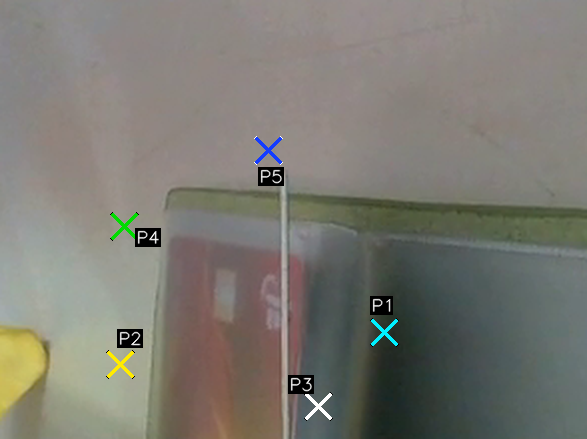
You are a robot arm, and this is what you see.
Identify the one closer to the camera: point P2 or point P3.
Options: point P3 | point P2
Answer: point P3
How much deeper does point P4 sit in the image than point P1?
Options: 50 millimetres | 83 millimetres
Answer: 83 millimetres
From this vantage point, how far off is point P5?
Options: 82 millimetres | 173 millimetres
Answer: 173 millimetres
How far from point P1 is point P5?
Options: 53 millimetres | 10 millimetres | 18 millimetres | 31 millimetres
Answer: 53 millimetres
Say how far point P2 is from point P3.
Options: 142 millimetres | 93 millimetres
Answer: 93 millimetres
